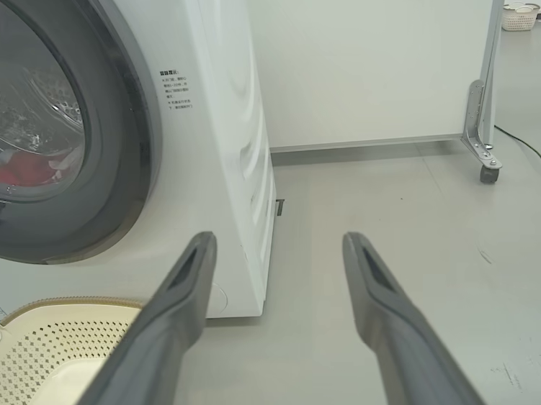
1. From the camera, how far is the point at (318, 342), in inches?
24.1 inches
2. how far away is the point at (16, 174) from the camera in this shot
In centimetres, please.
53.3 centimetres
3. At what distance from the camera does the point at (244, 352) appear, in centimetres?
60.9 centimetres
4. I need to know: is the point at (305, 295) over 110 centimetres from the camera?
nope
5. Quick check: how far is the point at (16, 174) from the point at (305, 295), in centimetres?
53.7 centimetres
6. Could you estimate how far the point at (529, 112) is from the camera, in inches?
51.1 inches
